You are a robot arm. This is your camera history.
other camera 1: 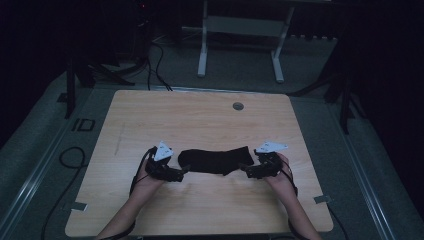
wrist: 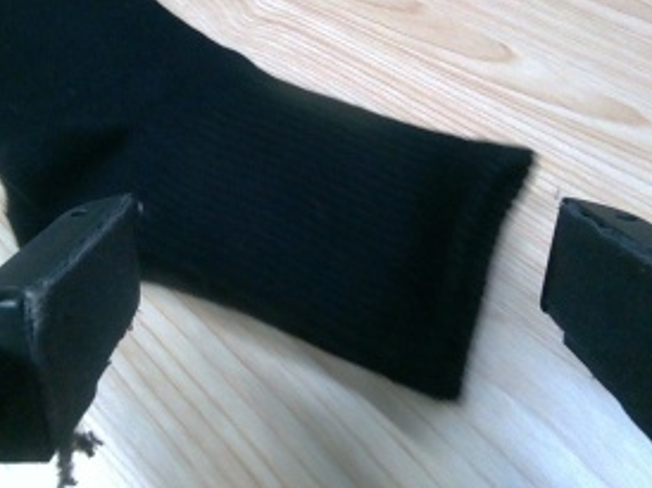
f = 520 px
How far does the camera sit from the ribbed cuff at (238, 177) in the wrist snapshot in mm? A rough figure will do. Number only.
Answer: 156
